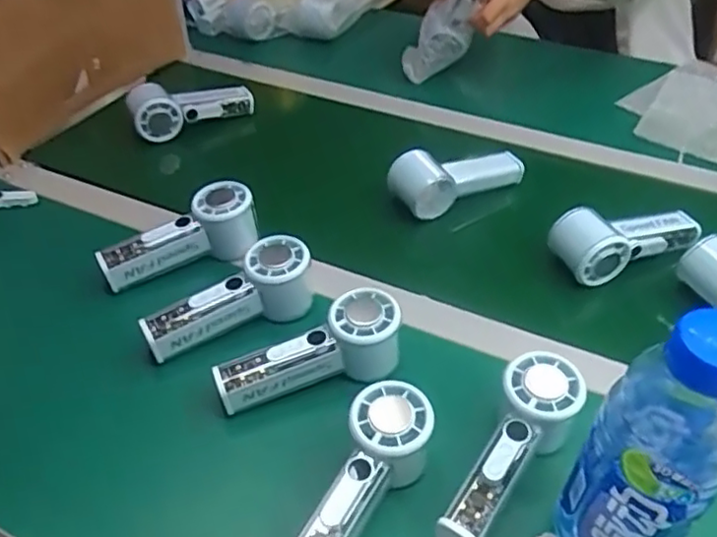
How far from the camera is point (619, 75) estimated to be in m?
0.976

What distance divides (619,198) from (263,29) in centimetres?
58.2

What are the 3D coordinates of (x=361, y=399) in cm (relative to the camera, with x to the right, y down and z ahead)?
(0.2, 9.2, 44.9)

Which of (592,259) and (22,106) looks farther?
(22,106)

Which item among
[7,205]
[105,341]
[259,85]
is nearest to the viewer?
[105,341]

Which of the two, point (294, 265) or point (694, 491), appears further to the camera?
point (294, 265)

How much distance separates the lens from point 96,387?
0.565m

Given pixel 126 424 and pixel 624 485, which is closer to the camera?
pixel 624 485

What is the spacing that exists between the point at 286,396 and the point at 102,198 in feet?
1.145

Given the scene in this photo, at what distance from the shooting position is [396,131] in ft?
2.600

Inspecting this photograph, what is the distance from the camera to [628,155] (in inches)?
31.18

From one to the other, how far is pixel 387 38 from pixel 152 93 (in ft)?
1.421

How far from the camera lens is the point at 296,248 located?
56.8 centimetres

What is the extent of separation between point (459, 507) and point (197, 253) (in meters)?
0.347

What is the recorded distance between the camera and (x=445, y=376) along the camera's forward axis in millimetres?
561

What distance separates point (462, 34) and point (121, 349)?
60.7 cm

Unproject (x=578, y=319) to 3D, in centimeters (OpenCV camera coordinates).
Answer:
(22.3, 5.1, 65.4)

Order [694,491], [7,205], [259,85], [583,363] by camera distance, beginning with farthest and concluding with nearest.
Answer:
[259,85]
[7,205]
[583,363]
[694,491]

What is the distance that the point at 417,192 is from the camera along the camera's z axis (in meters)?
0.664

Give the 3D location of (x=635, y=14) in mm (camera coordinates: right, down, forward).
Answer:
(421, -386, 979)

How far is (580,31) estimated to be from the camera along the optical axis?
112.3 cm

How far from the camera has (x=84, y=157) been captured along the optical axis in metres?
0.858

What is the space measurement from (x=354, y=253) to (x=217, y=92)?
0.293 metres
